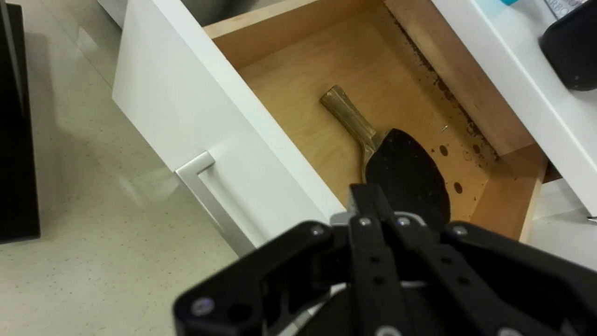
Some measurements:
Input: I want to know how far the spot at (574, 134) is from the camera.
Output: 43.9 centimeters
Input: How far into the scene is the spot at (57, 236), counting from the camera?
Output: 83.4 centimeters
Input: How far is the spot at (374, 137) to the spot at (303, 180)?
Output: 24.4 centimeters
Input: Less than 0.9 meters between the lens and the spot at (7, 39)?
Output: Yep
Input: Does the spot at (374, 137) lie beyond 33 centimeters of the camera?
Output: Yep
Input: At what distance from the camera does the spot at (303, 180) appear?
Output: 23.6 centimeters
